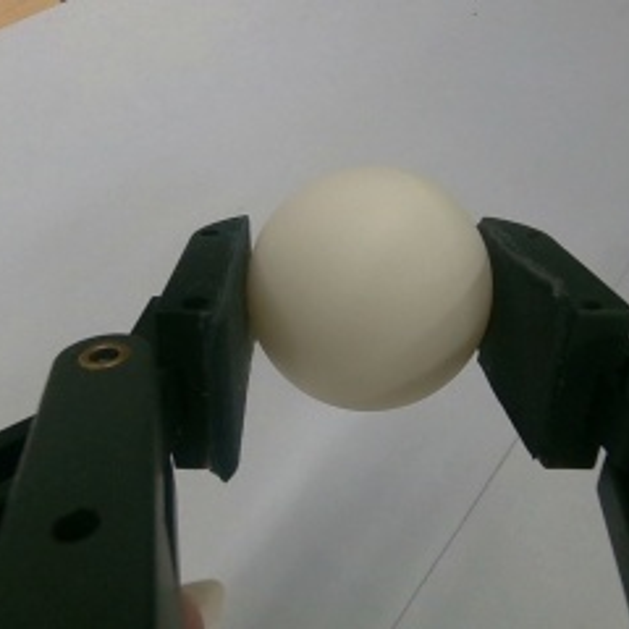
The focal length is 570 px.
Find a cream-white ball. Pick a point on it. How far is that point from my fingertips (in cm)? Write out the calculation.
Where the fingertips would meet: at (352, 289), depth ≈ 10.8 cm
Cream-white ball: at (370, 284), depth ≈ 9.6 cm
Forward = object depth - fingertip depth = 9.6 - 10.8 = -1.2 cm
Right of the fingertips ≈ 0.3 cm
Down from the fingertips ≈ 0.0 cm
Distance = √(forward² + right² + down²) = √((-1.2)² + 0.3² + 0.0²) = 1.2 cm
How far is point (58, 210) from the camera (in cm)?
22.4
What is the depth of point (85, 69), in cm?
26.9
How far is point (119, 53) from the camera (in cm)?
27.8
